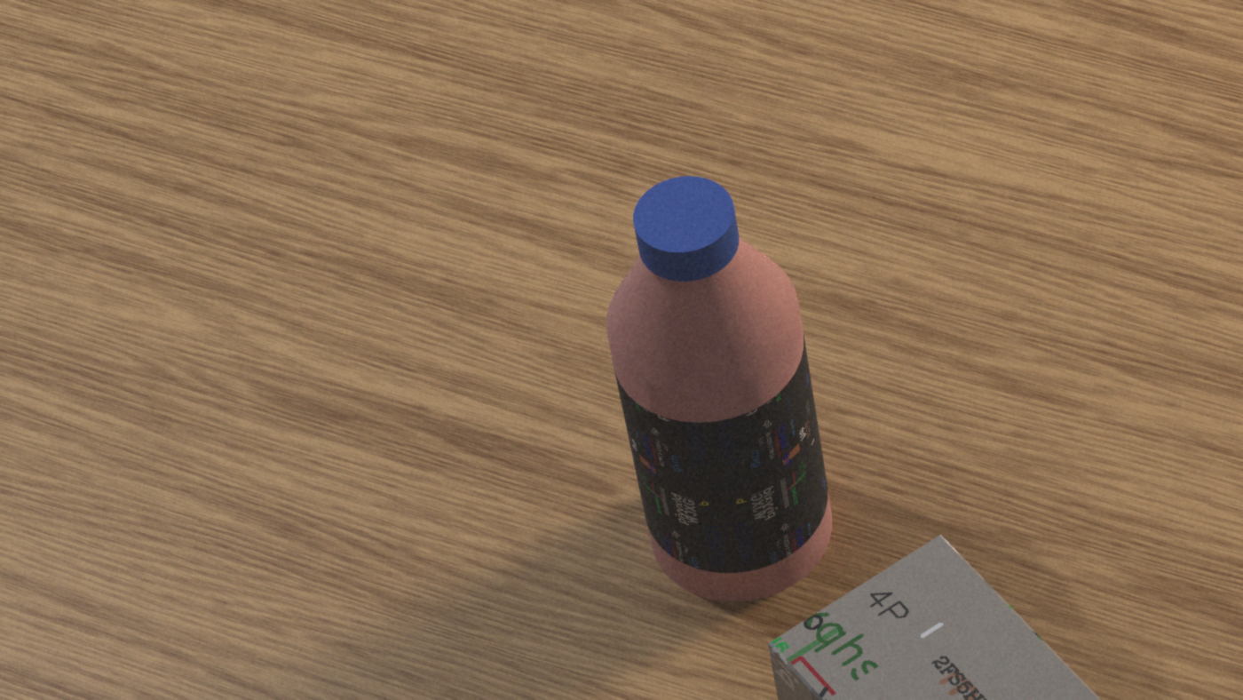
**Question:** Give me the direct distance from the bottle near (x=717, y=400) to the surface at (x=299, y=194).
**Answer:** 0.27 m

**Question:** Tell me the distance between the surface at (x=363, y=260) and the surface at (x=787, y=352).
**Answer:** 0.23 m

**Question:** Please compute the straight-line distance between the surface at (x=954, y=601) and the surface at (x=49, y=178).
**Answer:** 0.43 m

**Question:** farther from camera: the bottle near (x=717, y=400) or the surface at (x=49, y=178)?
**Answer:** The surface at (x=49, y=178)

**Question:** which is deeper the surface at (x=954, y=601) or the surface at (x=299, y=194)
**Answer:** The surface at (x=299, y=194)

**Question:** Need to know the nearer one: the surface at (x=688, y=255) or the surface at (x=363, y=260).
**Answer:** The surface at (x=688, y=255)

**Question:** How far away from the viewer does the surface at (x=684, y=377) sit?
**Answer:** 1.26 m

